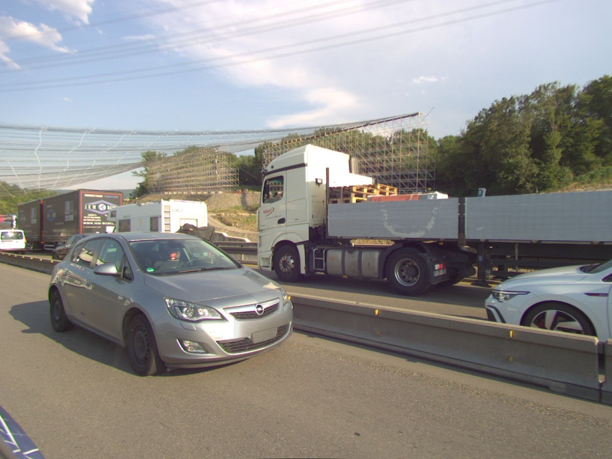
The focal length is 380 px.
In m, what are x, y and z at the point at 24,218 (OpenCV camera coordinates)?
(-23.43, -0.92, 31.66)

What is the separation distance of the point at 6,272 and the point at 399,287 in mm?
15578

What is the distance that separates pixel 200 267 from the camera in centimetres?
555

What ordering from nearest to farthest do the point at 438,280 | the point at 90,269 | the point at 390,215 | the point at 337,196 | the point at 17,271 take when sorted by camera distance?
the point at 90,269
the point at 438,280
the point at 390,215
the point at 337,196
the point at 17,271

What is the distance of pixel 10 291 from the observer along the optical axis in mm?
9775

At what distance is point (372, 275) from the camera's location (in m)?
8.99

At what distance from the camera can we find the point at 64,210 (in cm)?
2424

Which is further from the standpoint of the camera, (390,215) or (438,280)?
(390,215)

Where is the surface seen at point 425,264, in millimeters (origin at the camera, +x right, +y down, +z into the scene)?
(2519, 723, 8058)

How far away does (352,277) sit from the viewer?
31.4 feet

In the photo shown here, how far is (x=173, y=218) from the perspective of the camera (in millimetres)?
16349

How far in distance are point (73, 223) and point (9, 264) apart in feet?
16.7

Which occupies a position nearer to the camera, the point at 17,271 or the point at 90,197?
the point at 17,271

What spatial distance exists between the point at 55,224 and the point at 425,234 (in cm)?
2598

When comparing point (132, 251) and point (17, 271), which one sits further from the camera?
point (17, 271)

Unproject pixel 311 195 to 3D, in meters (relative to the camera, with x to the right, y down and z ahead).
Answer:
(0.15, -0.89, 10.26)

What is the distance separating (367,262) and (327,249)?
132 cm

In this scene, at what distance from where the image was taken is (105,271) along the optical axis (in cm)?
483

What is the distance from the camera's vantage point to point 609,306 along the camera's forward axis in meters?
4.04

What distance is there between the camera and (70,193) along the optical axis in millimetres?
23305

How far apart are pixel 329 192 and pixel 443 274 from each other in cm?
336

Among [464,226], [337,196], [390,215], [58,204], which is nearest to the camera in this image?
[464,226]

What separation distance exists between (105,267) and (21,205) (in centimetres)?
3493
